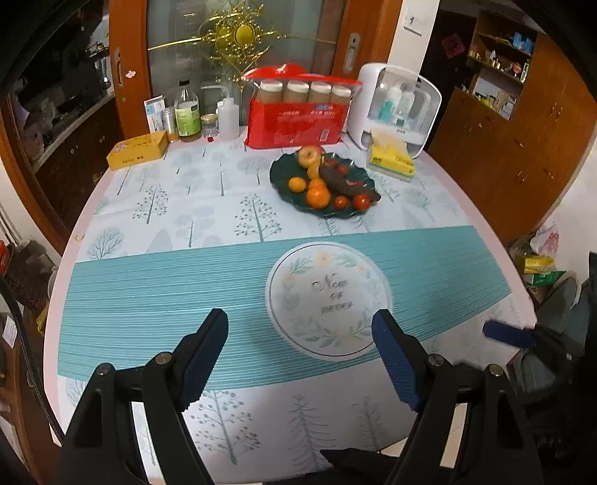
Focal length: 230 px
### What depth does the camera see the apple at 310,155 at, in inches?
19.5 in.

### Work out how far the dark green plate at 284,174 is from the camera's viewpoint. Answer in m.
0.501 m or so.

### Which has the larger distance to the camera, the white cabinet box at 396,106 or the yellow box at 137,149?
The white cabinet box is farther.

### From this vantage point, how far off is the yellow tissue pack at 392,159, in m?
The depth is 0.549 m.

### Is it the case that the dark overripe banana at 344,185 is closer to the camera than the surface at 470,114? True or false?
true

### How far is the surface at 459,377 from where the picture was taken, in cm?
Close to 6.1 cm.

